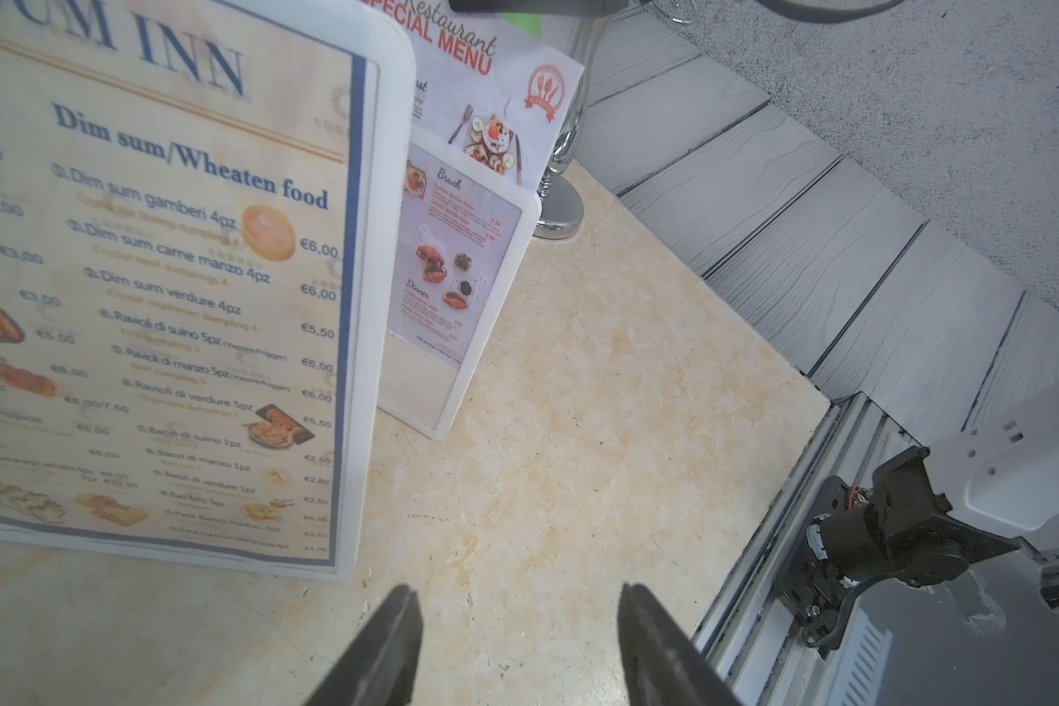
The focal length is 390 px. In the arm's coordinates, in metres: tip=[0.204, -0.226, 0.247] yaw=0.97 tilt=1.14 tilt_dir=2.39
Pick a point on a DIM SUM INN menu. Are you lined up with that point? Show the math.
DIM SUM INN menu: at (144, 209)
Spot straight below the gripper: (406, 659)
Offset right in the image ≈ -0.131 m
Offset up in the image ≈ 0.109 m
Image right, in the arm's axes = (cos(yaw), sin(yaw)) = (cos(0.97), sin(0.97)) = (0.565, 0.825)
Image up, in the arm's axes = (-sin(yaw), cos(yaw)) = (-0.825, 0.565)
Move = offset right * image right + offset up * image up = -0.131 * (0.565, 0.825) + 0.109 * (-0.825, 0.565) = (-0.164, -0.046) m
Target = tip + move = (0.204, -0.226) + (-0.164, -0.046) = (0.040, -0.272) m
Distance to move = sqrt((-0.164)^2 + (-0.046)^2) = 0.170 m
Lined up (within 0.02 m)? 0.170 >= 0.02, so no
